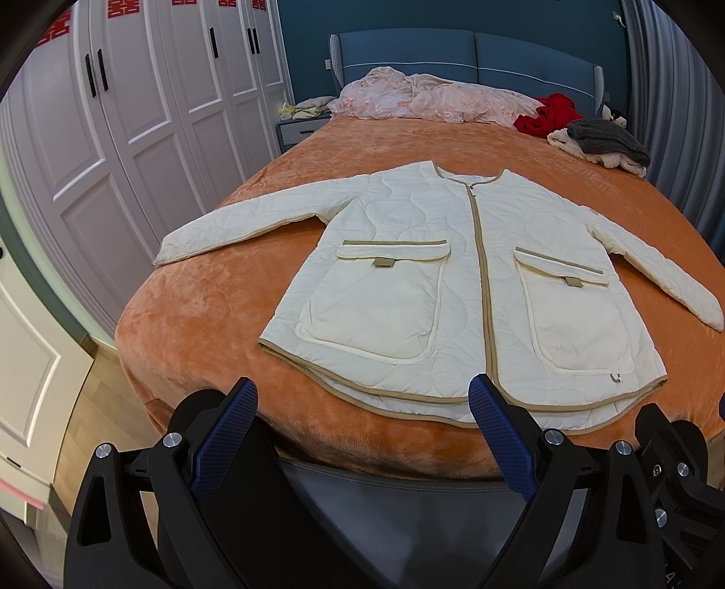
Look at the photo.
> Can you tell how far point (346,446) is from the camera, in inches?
Approx. 10.2 in.
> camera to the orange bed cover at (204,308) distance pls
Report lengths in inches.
Approx. 14.6 in.
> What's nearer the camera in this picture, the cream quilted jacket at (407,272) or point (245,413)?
Point (245,413).
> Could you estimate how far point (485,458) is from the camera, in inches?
Approx. 8.7 in.
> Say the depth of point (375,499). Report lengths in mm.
Approx. 230 mm.
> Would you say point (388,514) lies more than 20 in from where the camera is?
Nope.
